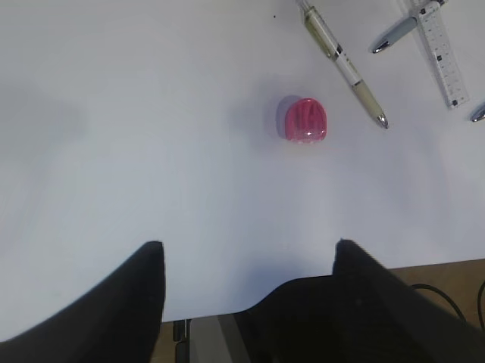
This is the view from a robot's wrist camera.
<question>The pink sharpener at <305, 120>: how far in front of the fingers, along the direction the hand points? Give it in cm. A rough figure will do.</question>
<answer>24 cm</answer>
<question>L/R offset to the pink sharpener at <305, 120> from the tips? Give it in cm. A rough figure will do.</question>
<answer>5 cm to the right</answer>
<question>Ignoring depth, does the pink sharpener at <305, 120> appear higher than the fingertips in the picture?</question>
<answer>yes</answer>
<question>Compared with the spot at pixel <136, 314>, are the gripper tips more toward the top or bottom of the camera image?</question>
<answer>top</answer>
